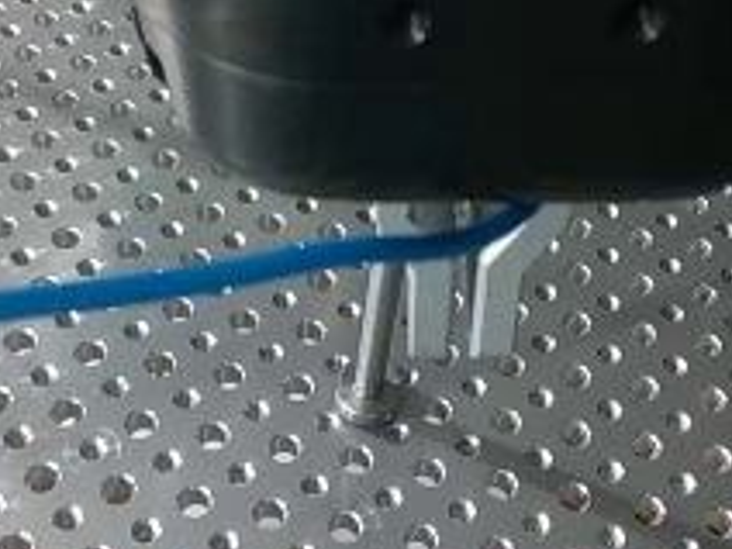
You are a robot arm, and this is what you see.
depth of the spot at pixel 557,530: 11.0 in
farther target (the spot at pixel 353,322, the spot at pixel 474,547): the spot at pixel 353,322
camera range to the spot at pixel 181,229: 13.2 in
the spot at pixel 284,433 ↔ the spot at pixel 181,229 distance: 3.2 in
the spot at pixel 284,433 observed depth: 11.4 in
line length the spot at pixel 367,305 to the spot at pixel 637,402: 3.7 in
camera depth of the spot at pixel 367,305: 10.4 in
